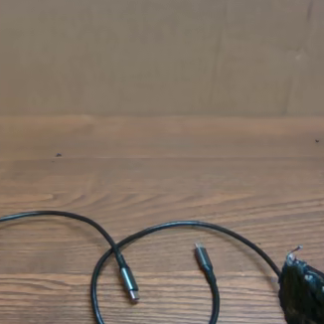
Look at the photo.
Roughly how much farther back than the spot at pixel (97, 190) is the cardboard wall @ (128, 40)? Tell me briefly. by 15.0 cm
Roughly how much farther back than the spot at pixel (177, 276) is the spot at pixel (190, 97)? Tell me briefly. by 31.5 cm
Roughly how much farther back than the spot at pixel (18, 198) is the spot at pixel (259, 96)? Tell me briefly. by 24.9 cm
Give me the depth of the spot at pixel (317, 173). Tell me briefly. Maybe 46.9 cm.
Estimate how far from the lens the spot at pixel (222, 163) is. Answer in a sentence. That's 47.8 cm.
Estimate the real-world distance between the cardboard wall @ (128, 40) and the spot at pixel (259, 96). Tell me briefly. Approximately 26.7 cm.
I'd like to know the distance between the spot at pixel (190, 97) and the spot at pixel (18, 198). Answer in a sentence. The distance is about 36.8 cm.
